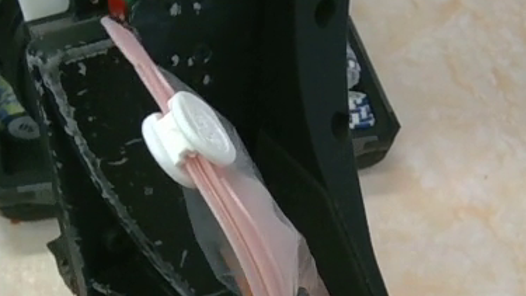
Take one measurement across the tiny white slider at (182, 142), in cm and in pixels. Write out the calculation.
Physical size ≈ 1.6 cm
Edges: (158, 161), (218, 117)
Apparent size = √((218 - 158)² + (161 - 117)²) = 74 px
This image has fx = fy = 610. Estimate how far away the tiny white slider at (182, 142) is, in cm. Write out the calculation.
Depth = focal length × physical size / apparent size = 610 × 1.6 / 74 = 13.2 cm
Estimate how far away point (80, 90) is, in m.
0.128
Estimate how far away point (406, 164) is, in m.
0.569
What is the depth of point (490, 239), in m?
0.545
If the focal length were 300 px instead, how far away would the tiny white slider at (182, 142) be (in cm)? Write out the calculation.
Depth = focal length × physical size / apparent size = 300 × 1.6 / 74 = 6.5 cm
